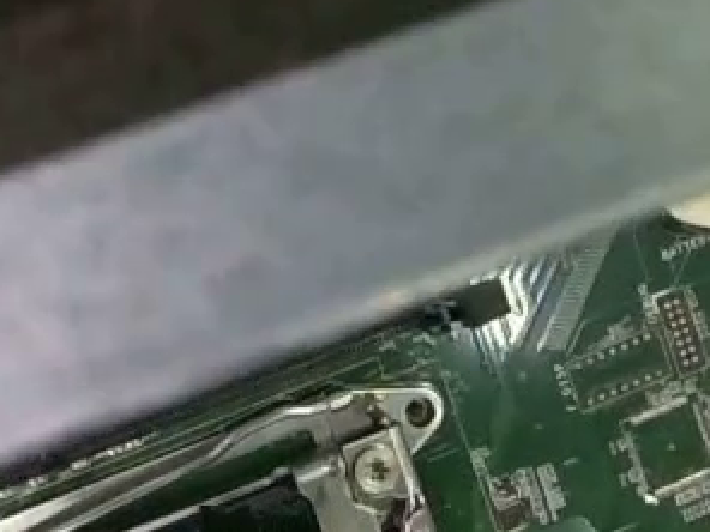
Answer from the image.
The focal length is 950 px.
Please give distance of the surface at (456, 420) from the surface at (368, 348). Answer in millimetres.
They're about 23 mm apart.
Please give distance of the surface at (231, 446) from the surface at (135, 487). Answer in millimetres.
They're about 19 mm apart.
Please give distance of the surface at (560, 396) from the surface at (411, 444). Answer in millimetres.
They're about 32 mm apart.
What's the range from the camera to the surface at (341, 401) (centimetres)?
I'd say 17.7 cm.
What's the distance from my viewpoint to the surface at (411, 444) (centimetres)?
Looks like 18.7 cm.
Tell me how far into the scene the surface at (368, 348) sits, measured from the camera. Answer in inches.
The surface at (368, 348) sits about 7.2 in away.
